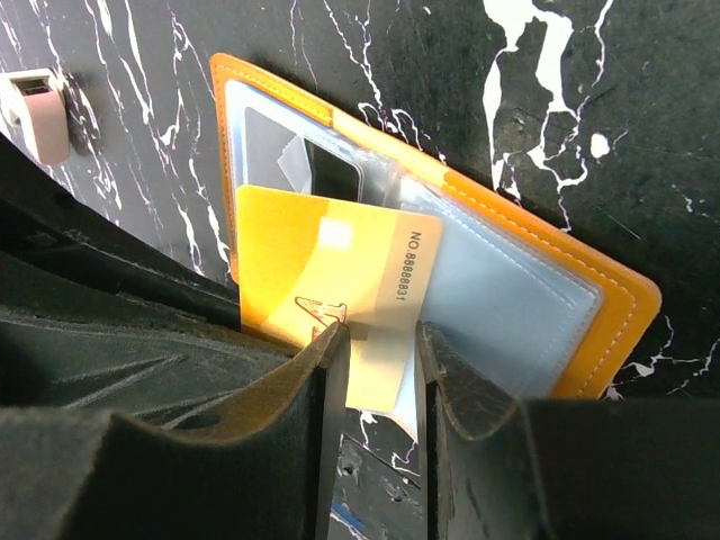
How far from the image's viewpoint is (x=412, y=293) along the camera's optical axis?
0.14m

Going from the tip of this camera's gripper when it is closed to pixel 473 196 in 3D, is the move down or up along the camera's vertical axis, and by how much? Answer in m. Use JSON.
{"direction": "up", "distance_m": 0.037}

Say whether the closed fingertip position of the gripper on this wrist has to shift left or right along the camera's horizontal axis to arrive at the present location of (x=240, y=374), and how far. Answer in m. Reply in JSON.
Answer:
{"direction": "left", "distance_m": 0.042}

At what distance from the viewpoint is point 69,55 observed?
11.96 inches

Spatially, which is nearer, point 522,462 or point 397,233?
point 522,462

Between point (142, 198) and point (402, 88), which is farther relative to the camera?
point (142, 198)

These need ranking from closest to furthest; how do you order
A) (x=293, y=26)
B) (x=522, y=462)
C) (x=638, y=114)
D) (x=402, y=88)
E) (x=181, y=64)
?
1. (x=522, y=462)
2. (x=638, y=114)
3. (x=402, y=88)
4. (x=293, y=26)
5. (x=181, y=64)

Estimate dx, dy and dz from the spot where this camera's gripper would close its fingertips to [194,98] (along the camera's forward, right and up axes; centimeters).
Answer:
(6.2, -7.5, 9.1)

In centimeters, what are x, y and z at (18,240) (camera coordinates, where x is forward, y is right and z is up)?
(13.6, -8.9, 0.8)

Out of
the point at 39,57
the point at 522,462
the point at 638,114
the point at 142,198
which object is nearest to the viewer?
the point at 522,462

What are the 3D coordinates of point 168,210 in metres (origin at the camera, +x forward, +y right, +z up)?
(0.284, -0.107, 0.033)

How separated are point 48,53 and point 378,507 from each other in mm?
341

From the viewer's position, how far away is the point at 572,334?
0.355 feet

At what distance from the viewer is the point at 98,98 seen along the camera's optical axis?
11.60 inches

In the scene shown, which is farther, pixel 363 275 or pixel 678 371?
pixel 363 275

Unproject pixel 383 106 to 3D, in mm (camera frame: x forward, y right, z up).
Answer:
(134, 7, 45)

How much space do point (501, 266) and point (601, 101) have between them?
4.3 centimetres

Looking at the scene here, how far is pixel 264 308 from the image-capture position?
0.490ft

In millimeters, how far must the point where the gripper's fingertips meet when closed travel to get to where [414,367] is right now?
21

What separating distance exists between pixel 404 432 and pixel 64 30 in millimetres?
289

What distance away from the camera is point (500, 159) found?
11.2cm

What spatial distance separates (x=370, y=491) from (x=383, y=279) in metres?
0.14

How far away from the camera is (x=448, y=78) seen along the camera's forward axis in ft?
0.38

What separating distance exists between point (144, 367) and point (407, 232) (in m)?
0.08

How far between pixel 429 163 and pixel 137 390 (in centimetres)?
10.5

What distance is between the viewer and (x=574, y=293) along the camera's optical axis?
0.10 m

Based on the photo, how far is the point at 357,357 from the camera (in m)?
0.16
